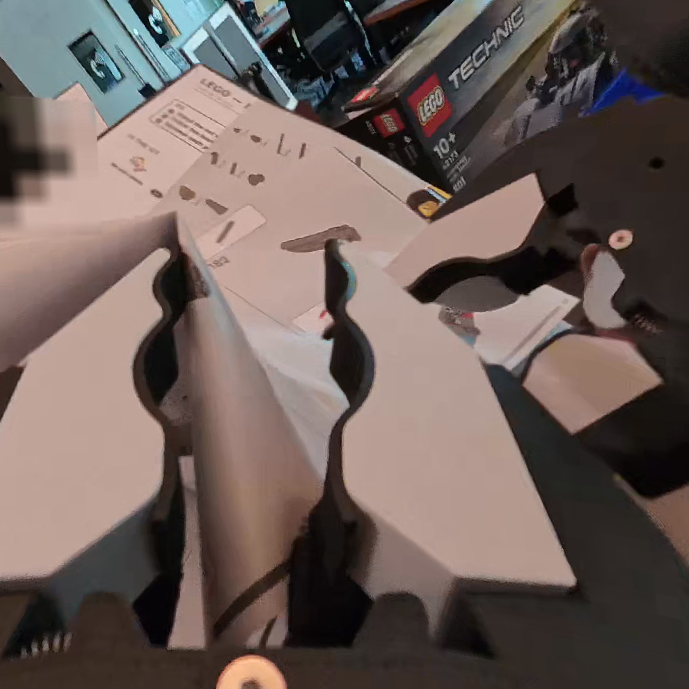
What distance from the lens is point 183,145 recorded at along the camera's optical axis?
1.194ft

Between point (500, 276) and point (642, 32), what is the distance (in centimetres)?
11.5

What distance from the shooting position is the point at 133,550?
6.8cm

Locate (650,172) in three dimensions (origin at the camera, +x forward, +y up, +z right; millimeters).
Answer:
(169, 48, 81)

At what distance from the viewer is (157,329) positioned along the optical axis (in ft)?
0.319

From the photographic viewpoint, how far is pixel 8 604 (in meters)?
0.057

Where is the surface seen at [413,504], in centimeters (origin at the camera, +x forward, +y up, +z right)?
(7.4, -2.0, 0.7)

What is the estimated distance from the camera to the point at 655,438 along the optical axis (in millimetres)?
157

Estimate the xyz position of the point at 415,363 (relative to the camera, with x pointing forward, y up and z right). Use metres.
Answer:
(0.096, -0.003, 0.010)

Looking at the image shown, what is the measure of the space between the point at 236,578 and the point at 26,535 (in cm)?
5.0

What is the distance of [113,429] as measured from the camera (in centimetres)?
7.7

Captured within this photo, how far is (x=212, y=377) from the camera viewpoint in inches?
4.75

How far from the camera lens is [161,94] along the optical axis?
38.3 centimetres

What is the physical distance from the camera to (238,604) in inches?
4.06
